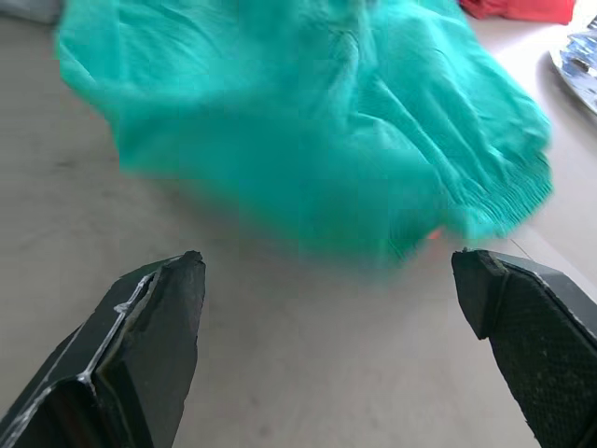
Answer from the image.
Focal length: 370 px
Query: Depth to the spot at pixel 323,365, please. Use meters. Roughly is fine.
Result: 0.17
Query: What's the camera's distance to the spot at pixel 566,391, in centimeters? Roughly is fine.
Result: 6
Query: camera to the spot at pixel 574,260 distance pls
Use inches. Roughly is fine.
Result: 9
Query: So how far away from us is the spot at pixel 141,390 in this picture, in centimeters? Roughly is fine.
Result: 6
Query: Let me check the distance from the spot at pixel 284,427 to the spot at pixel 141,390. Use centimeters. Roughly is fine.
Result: 11
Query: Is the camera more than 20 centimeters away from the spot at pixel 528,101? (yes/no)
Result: Yes
